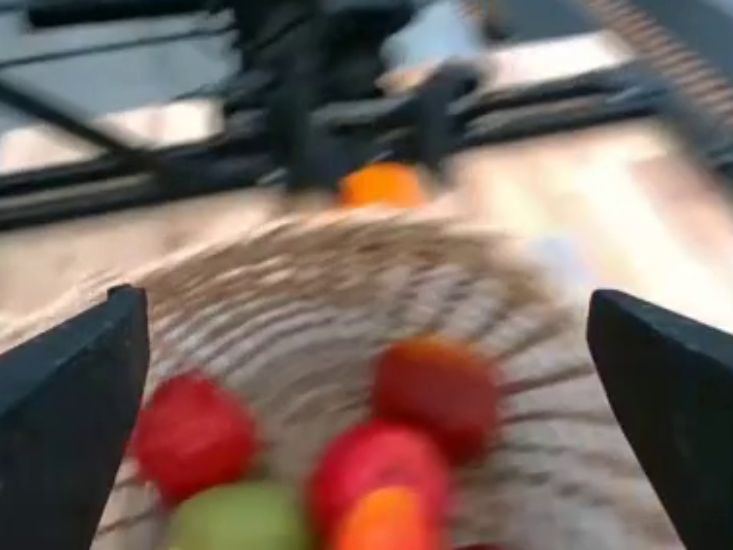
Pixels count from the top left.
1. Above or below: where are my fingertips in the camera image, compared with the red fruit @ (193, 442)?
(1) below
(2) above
2
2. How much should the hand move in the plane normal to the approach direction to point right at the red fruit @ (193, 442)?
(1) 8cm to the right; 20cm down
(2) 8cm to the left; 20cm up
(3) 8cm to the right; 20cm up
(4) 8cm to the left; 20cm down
4
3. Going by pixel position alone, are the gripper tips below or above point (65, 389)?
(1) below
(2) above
2
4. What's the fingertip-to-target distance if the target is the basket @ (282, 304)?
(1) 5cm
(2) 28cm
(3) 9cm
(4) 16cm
2
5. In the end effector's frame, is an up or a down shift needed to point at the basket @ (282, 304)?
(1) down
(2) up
1
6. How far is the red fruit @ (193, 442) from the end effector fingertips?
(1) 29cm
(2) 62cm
1
